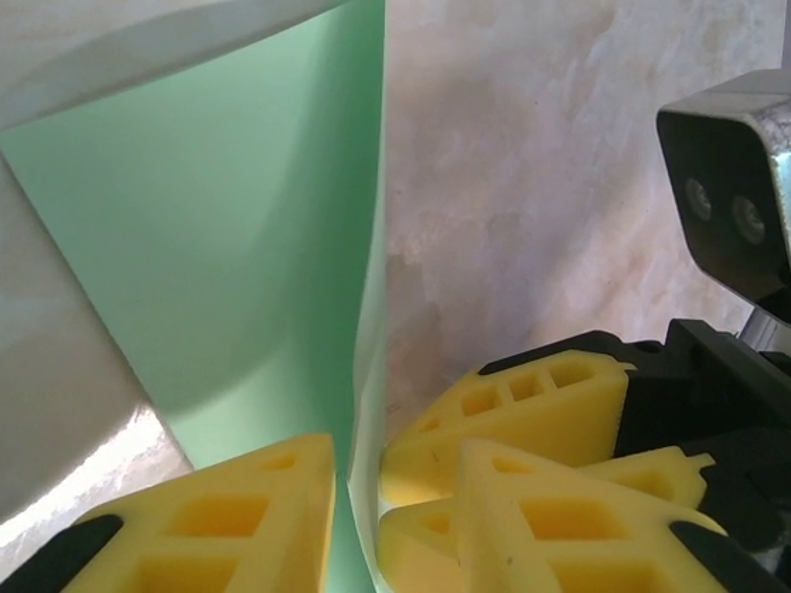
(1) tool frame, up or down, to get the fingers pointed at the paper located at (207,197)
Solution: Up.
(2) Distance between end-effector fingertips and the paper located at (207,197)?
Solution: 5.8 centimeters.
